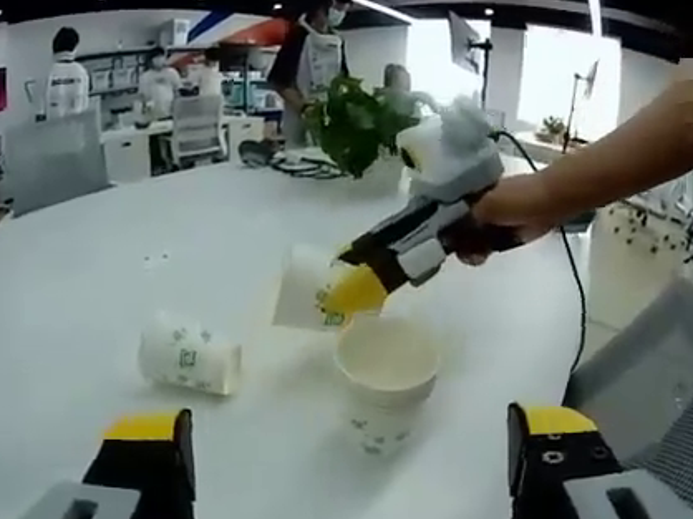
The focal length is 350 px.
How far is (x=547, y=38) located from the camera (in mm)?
4072

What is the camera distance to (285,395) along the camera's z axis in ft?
1.053

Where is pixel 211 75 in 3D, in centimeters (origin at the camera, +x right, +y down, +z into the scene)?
(-183.4, -246.6, 402.4)

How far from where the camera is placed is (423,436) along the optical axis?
28.4 centimetres

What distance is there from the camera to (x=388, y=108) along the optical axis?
0.784m

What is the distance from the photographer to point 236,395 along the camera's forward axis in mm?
314

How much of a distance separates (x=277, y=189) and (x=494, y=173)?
74.5 centimetres

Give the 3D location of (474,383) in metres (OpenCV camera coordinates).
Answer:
(0.137, 0.134, 0.343)

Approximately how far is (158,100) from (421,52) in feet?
14.348

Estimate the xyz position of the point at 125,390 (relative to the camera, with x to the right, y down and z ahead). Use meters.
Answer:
(-0.228, 0.137, 0.292)

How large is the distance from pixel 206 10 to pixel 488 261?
6.253 metres

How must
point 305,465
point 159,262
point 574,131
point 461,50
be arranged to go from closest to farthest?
point 305,465
point 159,262
point 461,50
point 574,131

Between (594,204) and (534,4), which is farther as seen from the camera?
(534,4)

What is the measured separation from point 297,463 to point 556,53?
606.9 cm

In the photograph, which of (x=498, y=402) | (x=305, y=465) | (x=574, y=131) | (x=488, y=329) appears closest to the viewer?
(x=305, y=465)

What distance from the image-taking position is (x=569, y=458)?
0.216 feet

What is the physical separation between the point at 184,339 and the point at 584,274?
670 millimetres

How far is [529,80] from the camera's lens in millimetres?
4508

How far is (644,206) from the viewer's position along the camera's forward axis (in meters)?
2.930

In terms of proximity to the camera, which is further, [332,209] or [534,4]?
[534,4]

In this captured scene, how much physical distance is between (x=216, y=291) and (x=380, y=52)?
6545 millimetres

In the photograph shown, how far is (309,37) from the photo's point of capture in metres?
1.472
